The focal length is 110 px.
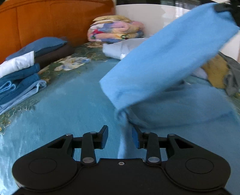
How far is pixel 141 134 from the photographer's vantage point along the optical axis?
10.2 cm

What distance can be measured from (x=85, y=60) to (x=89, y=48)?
0.273m

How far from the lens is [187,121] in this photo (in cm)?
19.1

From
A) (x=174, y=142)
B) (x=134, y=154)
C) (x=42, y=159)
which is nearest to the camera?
(x=42, y=159)

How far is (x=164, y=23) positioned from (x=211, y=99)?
5.088 feet

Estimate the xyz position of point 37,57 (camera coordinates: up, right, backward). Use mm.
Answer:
(233, -455, -442)

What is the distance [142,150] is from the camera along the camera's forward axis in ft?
0.502

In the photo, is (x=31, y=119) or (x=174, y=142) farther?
(x=31, y=119)

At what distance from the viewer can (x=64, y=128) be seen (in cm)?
19.1

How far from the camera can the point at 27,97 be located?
10.59 inches

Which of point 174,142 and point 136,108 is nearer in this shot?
point 174,142

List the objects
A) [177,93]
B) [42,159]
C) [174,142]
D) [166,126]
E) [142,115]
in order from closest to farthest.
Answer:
[42,159] < [174,142] < [166,126] < [142,115] < [177,93]

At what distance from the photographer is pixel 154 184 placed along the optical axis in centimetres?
4.1

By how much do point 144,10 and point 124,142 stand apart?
1.800 meters

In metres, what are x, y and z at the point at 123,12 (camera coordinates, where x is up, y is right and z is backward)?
(1.394, 0.030, -1.379)

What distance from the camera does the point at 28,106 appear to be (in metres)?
0.238

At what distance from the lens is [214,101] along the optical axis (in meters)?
0.222

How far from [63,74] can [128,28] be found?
683 mm

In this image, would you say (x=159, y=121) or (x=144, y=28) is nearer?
(x=159, y=121)

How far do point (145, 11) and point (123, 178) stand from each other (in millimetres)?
1845

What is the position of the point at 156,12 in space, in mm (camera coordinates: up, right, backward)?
(1265, 492, -1202)

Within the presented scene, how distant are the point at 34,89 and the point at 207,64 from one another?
2.075ft

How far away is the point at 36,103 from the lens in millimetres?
251
